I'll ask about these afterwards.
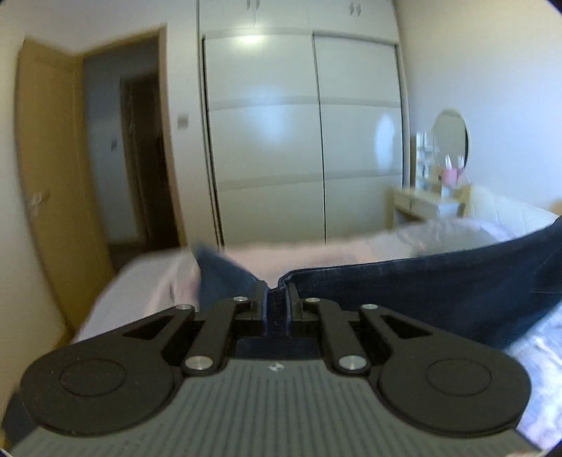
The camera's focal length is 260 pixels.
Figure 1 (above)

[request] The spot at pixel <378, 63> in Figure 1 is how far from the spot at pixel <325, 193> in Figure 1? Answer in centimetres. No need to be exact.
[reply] 137
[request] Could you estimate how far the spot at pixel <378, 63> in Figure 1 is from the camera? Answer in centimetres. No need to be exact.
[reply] 198
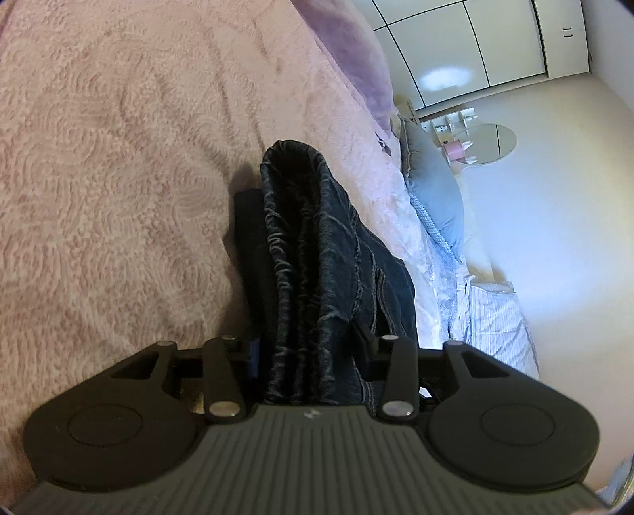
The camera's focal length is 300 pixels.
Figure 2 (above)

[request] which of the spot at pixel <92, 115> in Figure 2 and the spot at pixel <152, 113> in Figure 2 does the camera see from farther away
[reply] spot at pixel <152, 113> in Figure 2
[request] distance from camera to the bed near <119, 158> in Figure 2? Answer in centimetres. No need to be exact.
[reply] 9
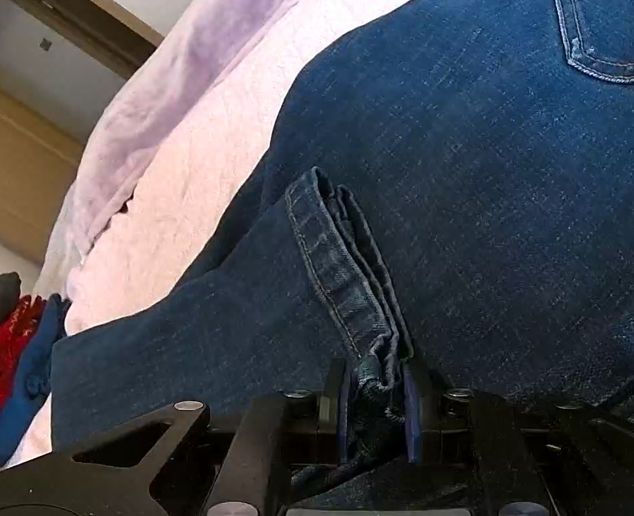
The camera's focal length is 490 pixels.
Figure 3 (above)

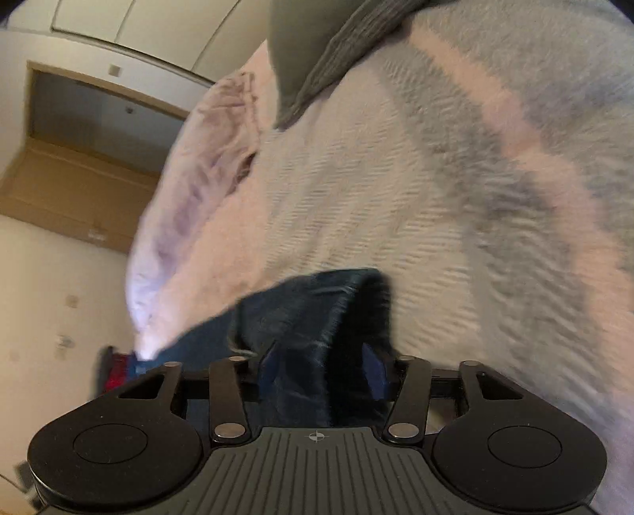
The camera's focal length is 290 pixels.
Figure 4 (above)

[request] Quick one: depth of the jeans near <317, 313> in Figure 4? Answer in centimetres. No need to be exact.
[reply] 16
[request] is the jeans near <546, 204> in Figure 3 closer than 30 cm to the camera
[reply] Yes.
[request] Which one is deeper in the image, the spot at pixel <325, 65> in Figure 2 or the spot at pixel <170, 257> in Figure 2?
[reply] spot at pixel <325, 65> in Figure 2
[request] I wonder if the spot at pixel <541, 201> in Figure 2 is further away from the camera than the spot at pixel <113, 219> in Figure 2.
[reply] Yes.
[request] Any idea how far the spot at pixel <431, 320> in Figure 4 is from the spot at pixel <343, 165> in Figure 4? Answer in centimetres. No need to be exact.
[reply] 16
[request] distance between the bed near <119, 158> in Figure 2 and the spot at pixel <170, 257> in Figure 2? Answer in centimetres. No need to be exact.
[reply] 4
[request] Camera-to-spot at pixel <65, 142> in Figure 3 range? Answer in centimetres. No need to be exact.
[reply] 238
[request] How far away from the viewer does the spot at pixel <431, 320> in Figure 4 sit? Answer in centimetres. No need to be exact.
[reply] 14
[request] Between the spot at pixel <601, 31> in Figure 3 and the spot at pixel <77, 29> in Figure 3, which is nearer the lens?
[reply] spot at pixel <601, 31> in Figure 3
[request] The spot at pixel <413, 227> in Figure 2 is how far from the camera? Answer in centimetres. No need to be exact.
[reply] 78
